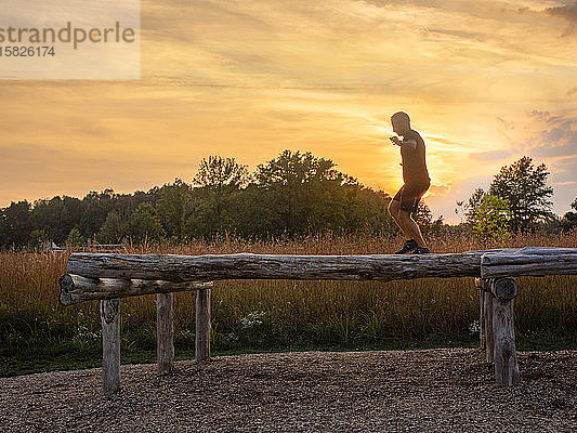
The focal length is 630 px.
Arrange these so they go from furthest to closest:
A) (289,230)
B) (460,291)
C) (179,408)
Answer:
(289,230), (460,291), (179,408)

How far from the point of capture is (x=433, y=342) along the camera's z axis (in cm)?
806

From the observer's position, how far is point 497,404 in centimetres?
476

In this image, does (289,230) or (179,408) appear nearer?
(179,408)

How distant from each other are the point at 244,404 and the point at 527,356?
10.2ft

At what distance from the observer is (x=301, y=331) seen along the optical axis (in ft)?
28.3

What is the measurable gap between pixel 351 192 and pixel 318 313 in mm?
19562

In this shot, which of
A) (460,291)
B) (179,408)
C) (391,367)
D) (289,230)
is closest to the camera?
(179,408)

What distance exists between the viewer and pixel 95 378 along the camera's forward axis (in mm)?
6355

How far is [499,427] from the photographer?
4.26 m

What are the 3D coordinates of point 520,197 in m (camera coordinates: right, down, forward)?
(11.28, -0.92, 30.64)

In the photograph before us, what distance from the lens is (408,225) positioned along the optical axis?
6137 millimetres

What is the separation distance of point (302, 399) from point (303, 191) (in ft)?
69.7

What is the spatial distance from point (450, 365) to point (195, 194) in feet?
104

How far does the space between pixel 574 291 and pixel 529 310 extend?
28.4 inches

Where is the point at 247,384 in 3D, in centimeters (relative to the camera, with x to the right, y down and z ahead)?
(-37, 151, 569)

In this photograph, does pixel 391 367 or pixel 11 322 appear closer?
pixel 391 367

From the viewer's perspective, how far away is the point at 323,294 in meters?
8.95

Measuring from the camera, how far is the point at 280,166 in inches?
1082

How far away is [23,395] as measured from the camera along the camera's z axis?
5.68 metres

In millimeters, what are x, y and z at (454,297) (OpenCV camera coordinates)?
(2268, 1105, 8633)

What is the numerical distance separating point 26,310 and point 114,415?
183 inches

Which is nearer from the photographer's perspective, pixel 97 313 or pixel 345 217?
pixel 97 313
